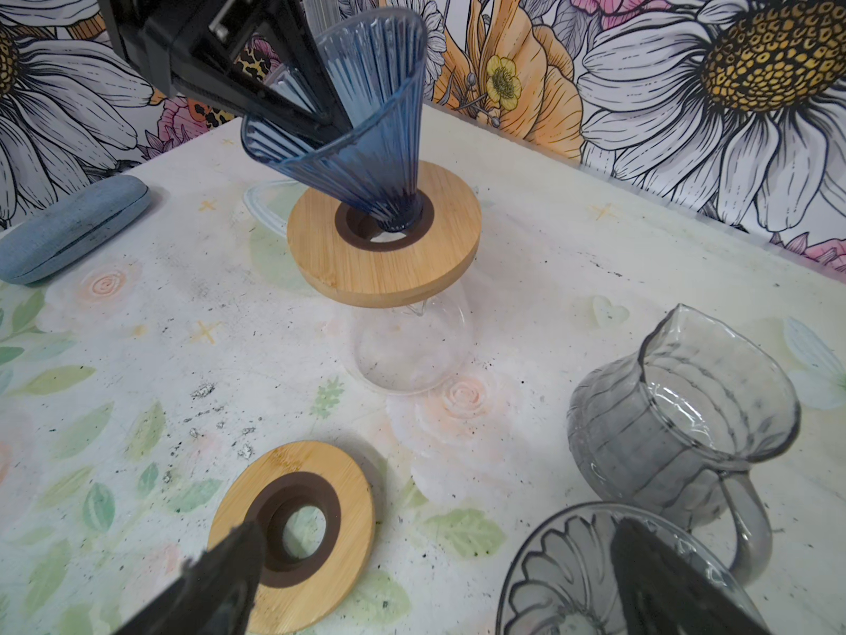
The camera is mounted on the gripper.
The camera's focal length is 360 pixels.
Query: To swap the places of the grey pitcher at [686, 442] and the blue ribbed dripper at [372, 49], which way in the image must the grey pitcher at [686, 442] move, right or left?
a. left b. right
Result: a
Query: To make space for a caption beside the grey pitcher at [686, 442], away from the blue ribbed dripper at [372, 49], should the image be padded on the left or right edge?
a. left b. right
Result: b
